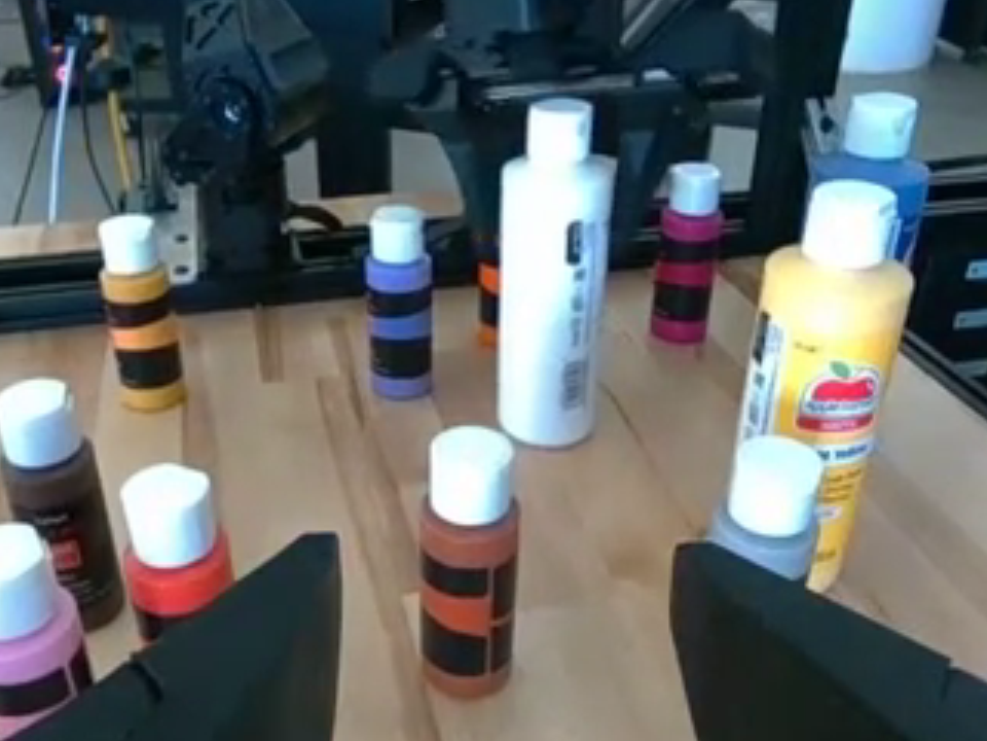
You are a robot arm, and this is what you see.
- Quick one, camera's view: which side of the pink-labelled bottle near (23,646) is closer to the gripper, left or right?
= right
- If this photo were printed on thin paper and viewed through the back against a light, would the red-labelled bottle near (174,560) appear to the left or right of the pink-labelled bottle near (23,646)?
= left
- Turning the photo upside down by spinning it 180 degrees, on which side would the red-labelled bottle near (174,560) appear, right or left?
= right
